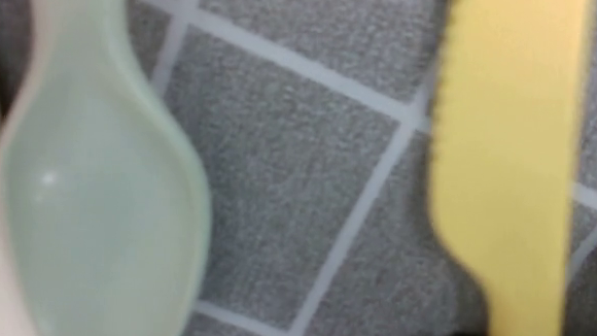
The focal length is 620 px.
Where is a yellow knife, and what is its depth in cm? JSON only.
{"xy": [514, 173], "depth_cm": 10.1}
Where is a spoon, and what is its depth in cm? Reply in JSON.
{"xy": [103, 246], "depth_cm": 10.7}
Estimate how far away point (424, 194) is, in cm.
10.8
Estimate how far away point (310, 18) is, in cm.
9.7
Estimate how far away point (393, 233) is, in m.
0.111
